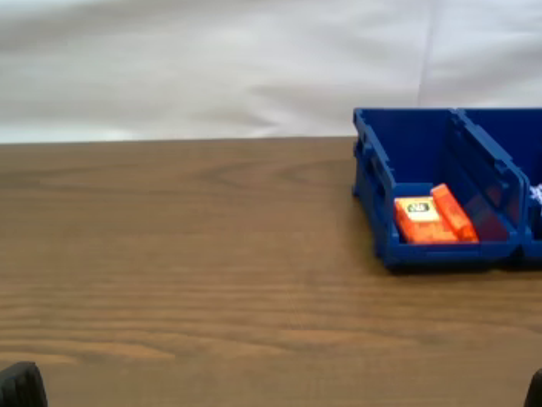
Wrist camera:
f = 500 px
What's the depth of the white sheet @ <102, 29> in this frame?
56.5 cm
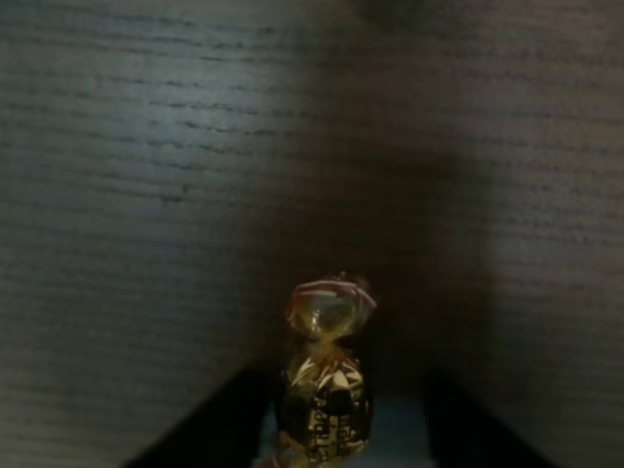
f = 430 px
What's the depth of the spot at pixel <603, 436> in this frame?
9.4 cm
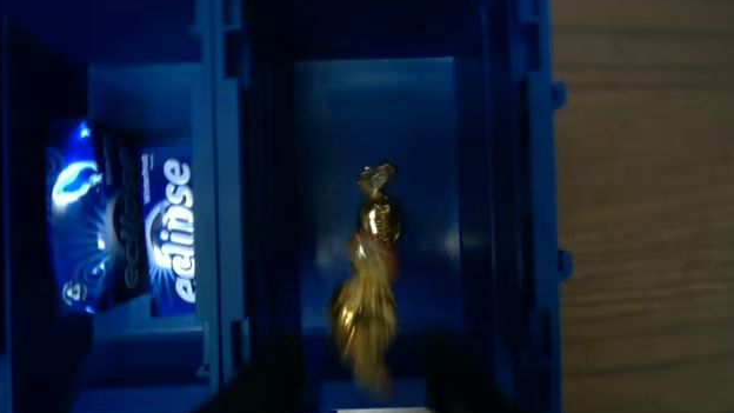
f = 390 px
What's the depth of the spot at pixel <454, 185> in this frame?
19.4 cm
